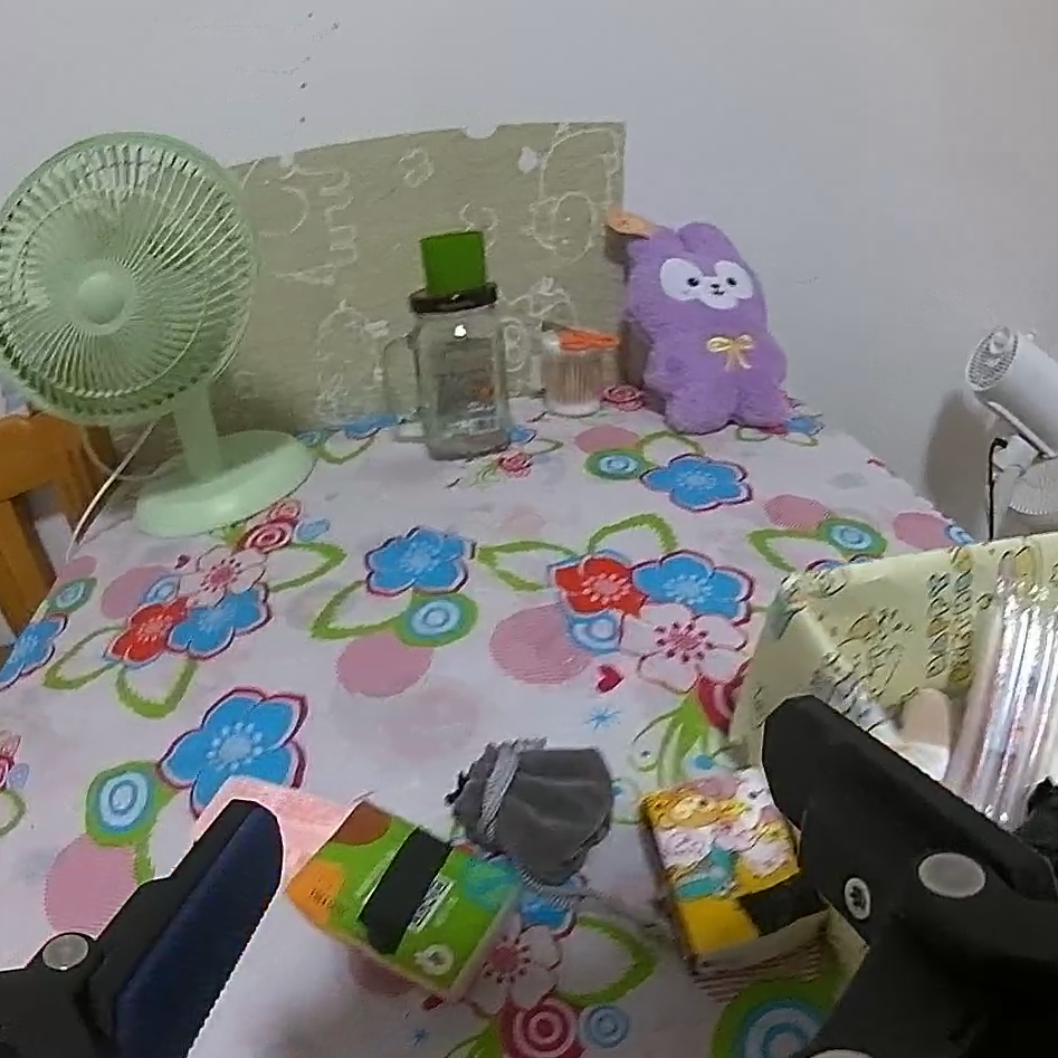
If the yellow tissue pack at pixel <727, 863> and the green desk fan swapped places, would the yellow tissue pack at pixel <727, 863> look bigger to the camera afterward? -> no
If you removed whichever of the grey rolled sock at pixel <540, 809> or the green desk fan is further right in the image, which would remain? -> the green desk fan
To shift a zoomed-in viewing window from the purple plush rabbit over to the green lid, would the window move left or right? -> left
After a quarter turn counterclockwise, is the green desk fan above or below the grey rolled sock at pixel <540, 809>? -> below
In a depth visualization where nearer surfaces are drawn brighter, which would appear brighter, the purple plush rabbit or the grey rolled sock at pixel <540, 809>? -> the grey rolled sock
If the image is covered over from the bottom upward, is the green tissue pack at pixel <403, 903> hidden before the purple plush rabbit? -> yes
